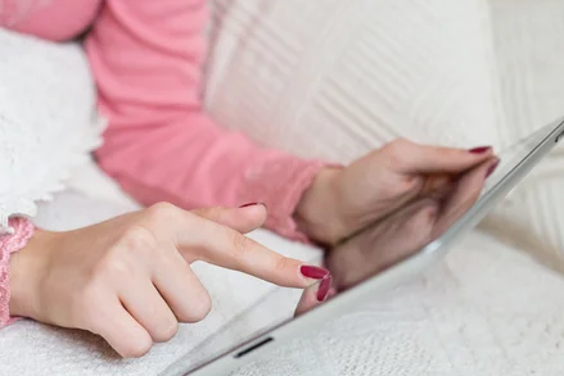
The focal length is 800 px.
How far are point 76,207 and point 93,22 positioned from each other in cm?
22

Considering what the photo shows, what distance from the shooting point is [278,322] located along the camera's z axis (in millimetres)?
416

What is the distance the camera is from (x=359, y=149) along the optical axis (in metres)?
0.74

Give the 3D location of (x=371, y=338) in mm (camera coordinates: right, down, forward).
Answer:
(62, 104, 556)

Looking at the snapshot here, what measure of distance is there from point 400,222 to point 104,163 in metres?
0.31

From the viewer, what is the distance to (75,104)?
709mm

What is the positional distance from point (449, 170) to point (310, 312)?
0.26m

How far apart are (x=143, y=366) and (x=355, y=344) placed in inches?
5.8

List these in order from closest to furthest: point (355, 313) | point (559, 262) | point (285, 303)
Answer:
point (285, 303) → point (355, 313) → point (559, 262)

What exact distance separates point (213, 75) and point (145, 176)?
130 mm

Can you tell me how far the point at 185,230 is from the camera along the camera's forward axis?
19.1 inches

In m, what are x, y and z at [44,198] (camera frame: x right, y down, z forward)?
(-0.17, 0.01, 0.58)

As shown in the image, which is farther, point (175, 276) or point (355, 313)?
point (355, 313)

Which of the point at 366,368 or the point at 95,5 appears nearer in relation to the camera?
the point at 366,368

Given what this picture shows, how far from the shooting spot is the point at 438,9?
0.73m

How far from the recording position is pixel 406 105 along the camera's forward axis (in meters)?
0.72

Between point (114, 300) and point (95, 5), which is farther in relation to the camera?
point (95, 5)

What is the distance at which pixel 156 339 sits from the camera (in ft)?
1.62

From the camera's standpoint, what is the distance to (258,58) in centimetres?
77

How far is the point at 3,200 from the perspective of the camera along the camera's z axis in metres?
0.52

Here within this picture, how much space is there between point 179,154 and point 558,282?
0.35m

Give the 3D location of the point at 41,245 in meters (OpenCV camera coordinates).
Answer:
(-0.16, 0.04, 0.52)

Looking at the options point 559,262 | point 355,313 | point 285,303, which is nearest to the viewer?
point 285,303
